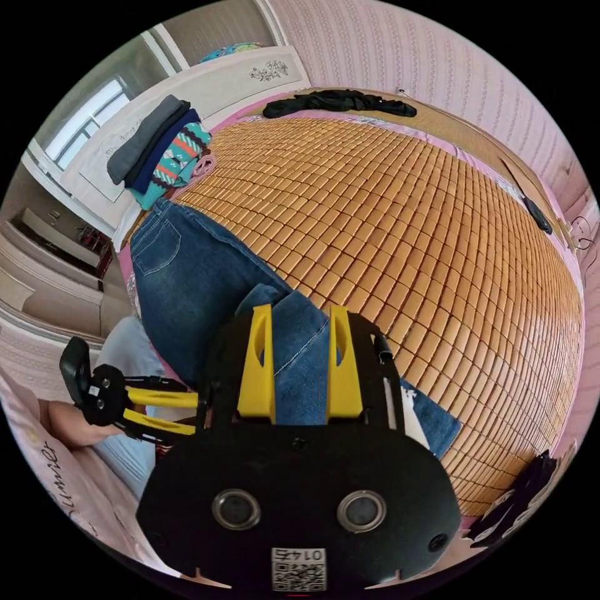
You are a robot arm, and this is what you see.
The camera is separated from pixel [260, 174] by 0.339 m.
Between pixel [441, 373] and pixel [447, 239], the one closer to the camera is pixel [441, 373].
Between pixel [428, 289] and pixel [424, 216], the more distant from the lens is pixel [424, 216].
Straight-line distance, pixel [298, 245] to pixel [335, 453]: 0.258 m.
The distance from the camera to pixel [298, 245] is 0.258 m.
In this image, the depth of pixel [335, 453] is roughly 0.041 m.
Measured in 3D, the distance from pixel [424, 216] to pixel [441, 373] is 0.251 m.
